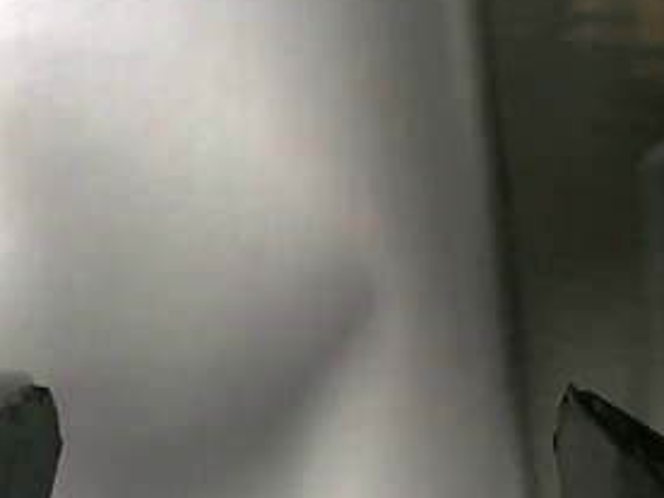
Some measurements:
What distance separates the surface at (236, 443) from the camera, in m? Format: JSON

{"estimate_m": 0.172}

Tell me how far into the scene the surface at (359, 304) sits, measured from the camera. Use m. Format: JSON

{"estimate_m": 0.181}

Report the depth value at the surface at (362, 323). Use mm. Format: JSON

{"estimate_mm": 182}

